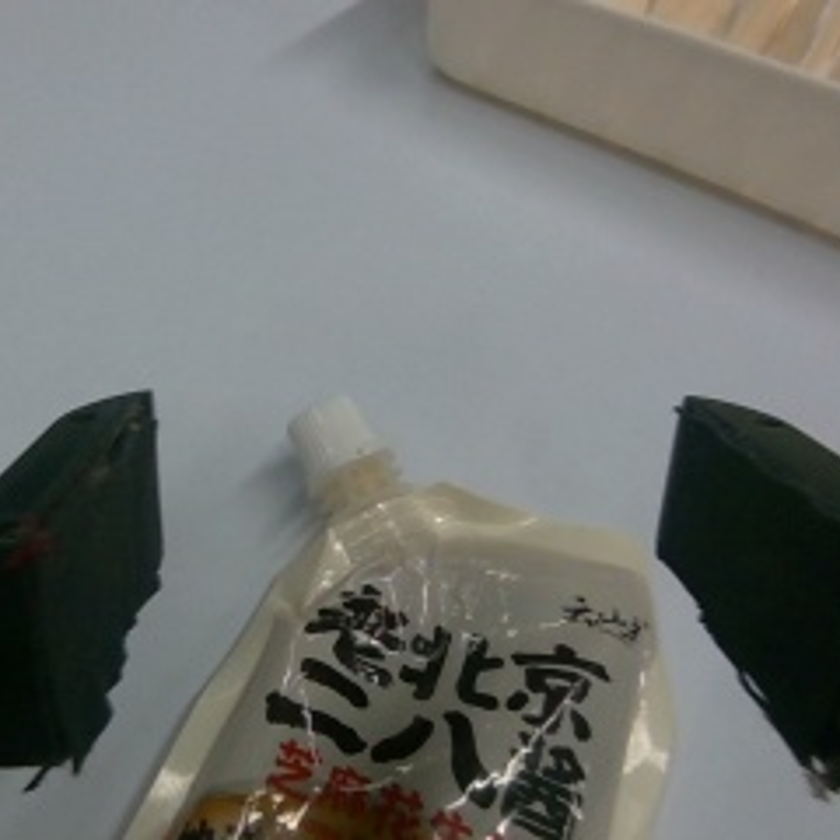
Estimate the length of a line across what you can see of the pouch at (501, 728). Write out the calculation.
True size ≈ 8.9 cm
Opposite edges: (246, 624), (661, 794)
Size in the image = √((661 - 246)² + (794 - 624)²) = 448 px
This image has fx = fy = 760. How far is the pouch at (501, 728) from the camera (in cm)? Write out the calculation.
Depth = focal length · true size / size in the image = 760 · 8.9 / 448 = 15.1 cm
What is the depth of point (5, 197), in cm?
25.2
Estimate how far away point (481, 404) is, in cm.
20.7
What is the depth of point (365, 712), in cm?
14.2
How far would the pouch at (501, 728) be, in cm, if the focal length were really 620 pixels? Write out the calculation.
Depth = focal length · true size / size in the image = 620 · 8.9 / 448 = 12.3 cm
